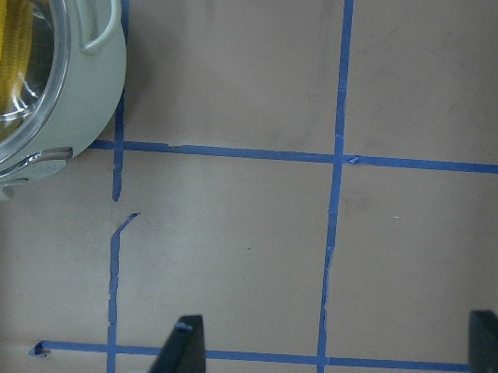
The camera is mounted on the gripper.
**Question:** alignment move for the pot @ <66, 96> in cm?
**Answer:** 20.6 cm left, 9.4 cm up

**Question:** Tell me the distance from the viewpoint to the pot @ <66, 96>. I need it in cm.
**Answer:** 35.6 cm

